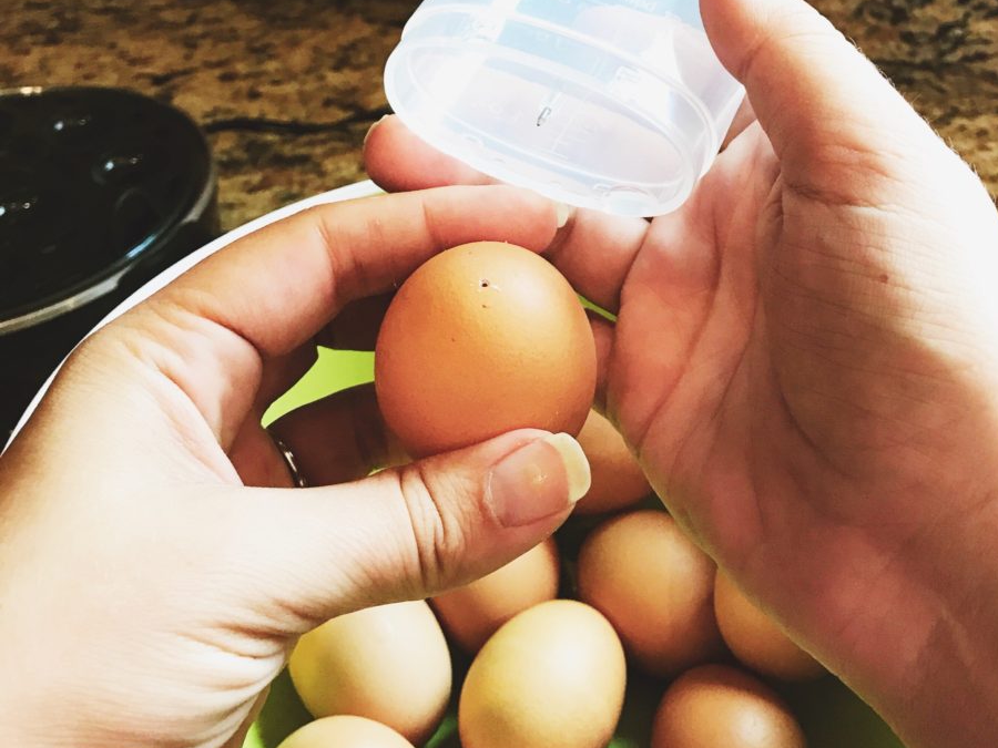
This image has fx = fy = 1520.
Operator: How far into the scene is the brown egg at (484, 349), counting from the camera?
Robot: 29cm
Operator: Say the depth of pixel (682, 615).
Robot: 38cm
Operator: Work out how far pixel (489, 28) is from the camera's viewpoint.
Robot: 31cm
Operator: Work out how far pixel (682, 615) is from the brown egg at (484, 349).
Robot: 12cm
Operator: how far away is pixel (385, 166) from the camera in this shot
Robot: 36cm
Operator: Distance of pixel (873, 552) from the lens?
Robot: 31cm
